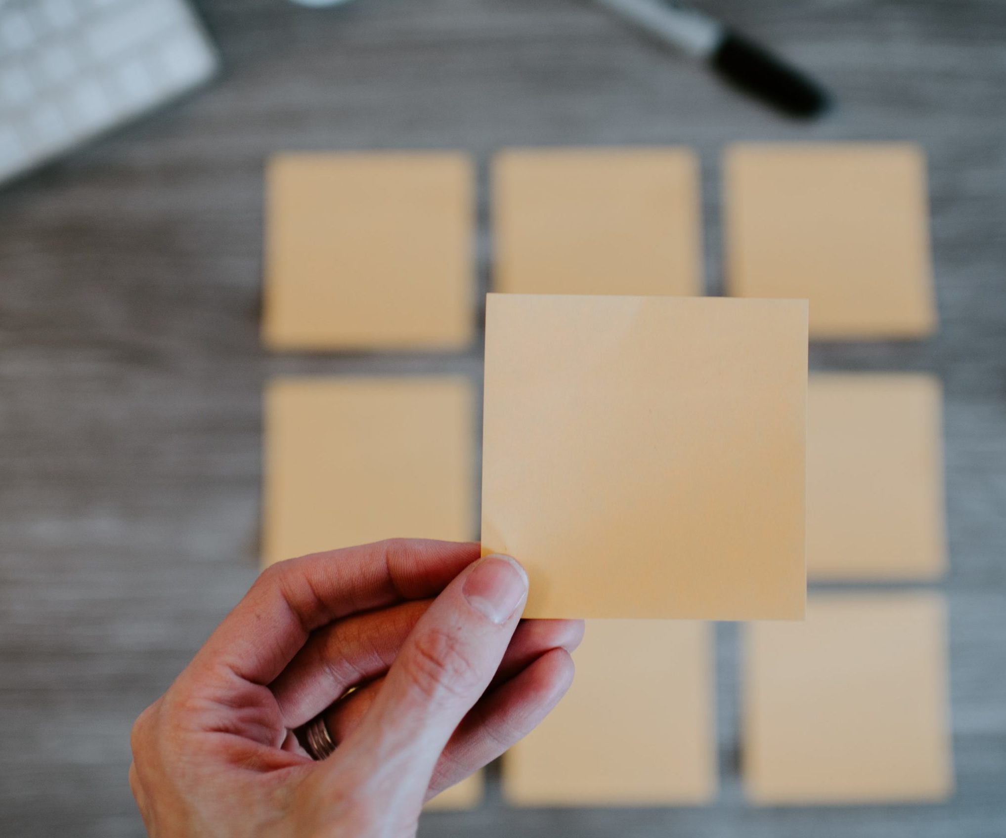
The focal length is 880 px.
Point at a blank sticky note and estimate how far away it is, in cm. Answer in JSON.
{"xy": [648, 454], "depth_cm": 20.7}
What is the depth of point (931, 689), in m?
0.305
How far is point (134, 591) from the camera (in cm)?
31.0
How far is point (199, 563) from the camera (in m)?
0.310
